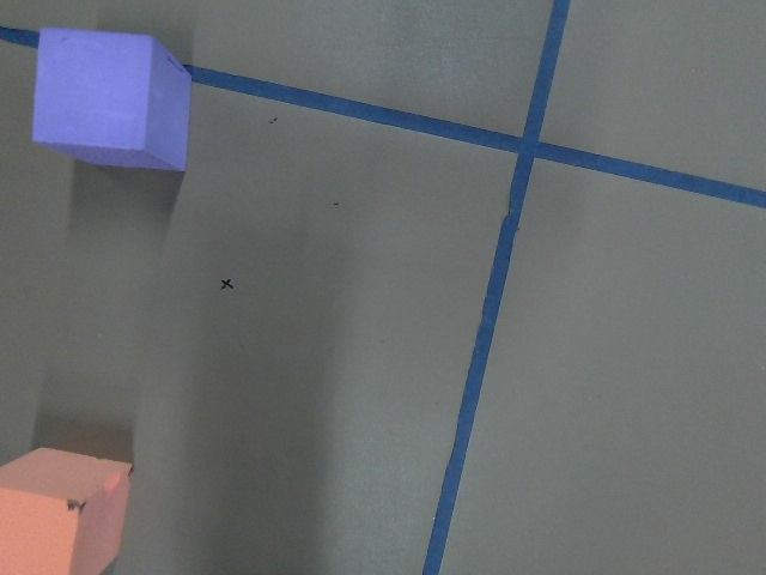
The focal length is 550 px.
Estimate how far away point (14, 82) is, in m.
0.35
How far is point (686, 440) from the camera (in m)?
0.35
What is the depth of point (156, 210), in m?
0.35
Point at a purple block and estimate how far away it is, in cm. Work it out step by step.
Position in the image: (113, 92)
Endpoints: (107, 165), (118, 32)
Size in pixels = sqrt((118 - 107)^2 + (165 - 32)^2) = 133 px
Actual size: about 7.6 cm
Depth = focal length * actual size / size in pixels = 550 * 7.6 / 133 = 31.4 cm
